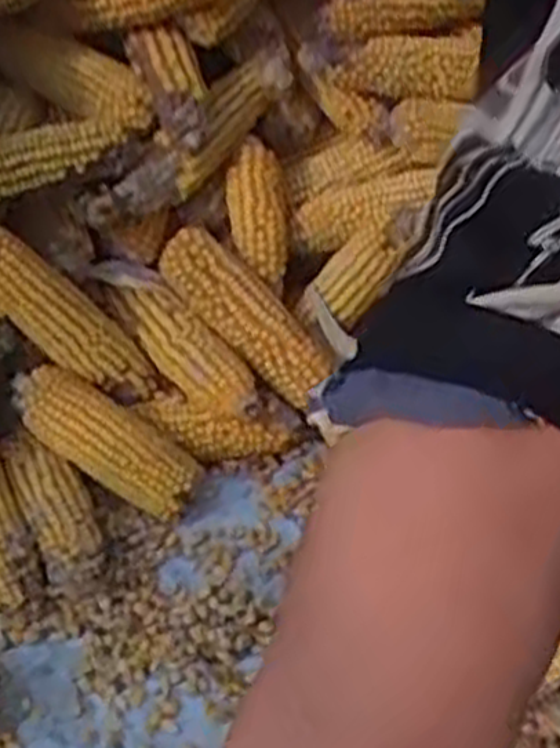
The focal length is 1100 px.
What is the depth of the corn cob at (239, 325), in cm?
81.9
